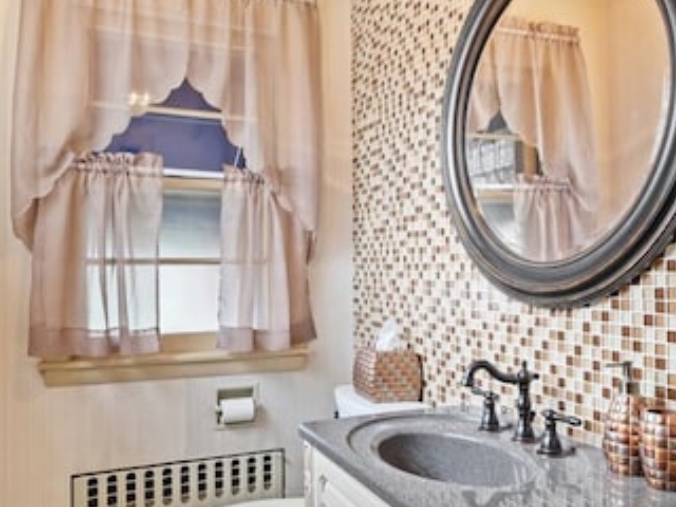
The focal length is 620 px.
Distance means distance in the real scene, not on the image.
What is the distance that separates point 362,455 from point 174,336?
1.18m

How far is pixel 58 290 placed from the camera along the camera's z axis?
6.65ft

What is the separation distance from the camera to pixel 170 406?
7.29 ft

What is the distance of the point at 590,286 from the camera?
130 cm

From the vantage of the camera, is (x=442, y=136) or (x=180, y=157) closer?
(x=442, y=136)

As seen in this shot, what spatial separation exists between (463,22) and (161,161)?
111cm

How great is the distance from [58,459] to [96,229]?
2.59ft

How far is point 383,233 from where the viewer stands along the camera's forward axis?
2.28 m

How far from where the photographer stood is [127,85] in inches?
84.6

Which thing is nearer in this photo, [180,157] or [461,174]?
[461,174]

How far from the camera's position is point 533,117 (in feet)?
4.96

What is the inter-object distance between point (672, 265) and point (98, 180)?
1.74 m

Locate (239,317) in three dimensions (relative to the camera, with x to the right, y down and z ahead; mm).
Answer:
(-356, 236, 2239)

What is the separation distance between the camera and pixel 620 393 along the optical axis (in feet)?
3.88

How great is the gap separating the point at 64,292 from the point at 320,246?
3.11 ft

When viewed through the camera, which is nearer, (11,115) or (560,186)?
(560,186)

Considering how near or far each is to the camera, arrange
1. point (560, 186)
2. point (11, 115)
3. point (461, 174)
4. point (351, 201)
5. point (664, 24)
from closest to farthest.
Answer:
1. point (664, 24)
2. point (560, 186)
3. point (461, 174)
4. point (11, 115)
5. point (351, 201)

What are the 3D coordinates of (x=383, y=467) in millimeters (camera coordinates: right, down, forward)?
(92, 434, 1230)

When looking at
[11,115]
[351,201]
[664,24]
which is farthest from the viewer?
[351,201]

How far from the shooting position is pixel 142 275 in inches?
84.8

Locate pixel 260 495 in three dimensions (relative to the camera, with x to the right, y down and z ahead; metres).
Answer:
(-0.29, 0.92, 2.31)

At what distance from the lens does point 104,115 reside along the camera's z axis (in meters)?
2.13

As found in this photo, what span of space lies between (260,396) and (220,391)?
6.2 inches
